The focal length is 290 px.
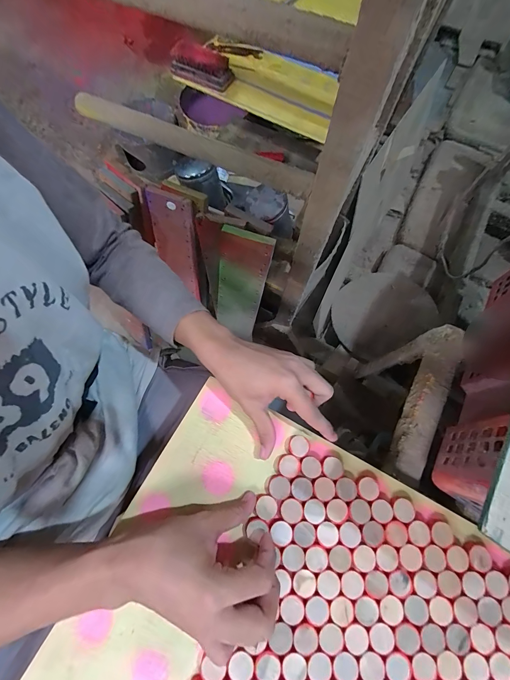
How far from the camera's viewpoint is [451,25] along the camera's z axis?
152.0 centimetres

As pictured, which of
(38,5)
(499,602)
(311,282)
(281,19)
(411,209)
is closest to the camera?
(281,19)

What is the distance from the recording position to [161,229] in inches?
22.76

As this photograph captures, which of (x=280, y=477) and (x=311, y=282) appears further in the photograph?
(x=311, y=282)

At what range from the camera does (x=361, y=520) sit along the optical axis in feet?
0.95

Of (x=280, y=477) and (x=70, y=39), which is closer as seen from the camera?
(x=280, y=477)

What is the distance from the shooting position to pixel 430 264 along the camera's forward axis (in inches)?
40.95

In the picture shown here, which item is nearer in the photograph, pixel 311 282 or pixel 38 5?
pixel 311 282

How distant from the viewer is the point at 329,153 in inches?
12.26

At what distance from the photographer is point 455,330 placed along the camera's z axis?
39.1 centimetres

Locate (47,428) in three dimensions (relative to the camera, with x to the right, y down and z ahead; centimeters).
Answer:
(-19.3, 8.3, 27.1)

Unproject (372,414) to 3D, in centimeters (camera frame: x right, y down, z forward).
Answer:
(25.3, 15.9, 62.3)

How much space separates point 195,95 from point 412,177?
94.6 cm

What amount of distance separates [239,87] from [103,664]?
0.94 m

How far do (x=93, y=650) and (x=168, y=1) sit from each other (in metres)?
0.59

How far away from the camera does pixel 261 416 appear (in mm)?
300

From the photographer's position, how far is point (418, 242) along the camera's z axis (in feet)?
3.59

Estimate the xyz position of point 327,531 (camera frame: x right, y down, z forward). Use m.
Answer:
(0.071, 0.188, 0.285)

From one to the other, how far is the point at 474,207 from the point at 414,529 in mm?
1241

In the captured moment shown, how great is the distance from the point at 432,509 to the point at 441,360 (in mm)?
182

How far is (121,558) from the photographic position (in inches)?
9.09

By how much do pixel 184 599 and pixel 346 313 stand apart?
861 millimetres

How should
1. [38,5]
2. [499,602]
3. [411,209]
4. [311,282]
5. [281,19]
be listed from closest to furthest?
1. [281,19]
2. [499,602]
3. [311,282]
4. [411,209]
5. [38,5]
